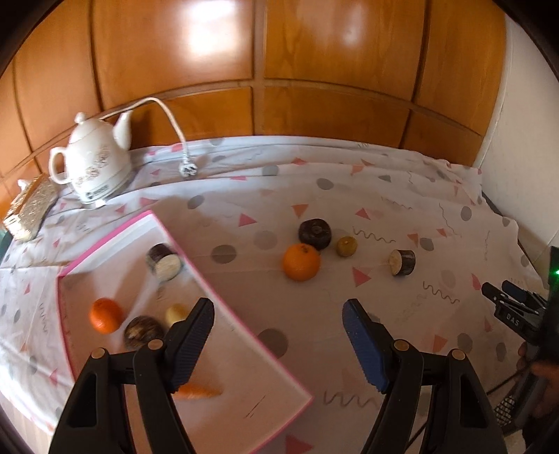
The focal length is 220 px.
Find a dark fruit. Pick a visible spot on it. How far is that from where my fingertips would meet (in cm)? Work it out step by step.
Where the fingertips would meet: pixel (277, 299), depth ≈ 13.1 cm
Dark fruit: pixel (315, 233), depth ≈ 25.3 cm
Ahead = object depth − fingertip depth = 25.3 − 13.1 = 12.2 cm
Right of the fingertips ≈ 4.6 cm
Down from the fingertips ≈ -4.6 cm
Total distance = √(ahead² + right² + down²) = √(12.2² + 4.6² + (-4.6)²) = 13.8 cm
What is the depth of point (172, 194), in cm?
31.4
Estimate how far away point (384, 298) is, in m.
0.220
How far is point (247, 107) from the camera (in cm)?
38.2
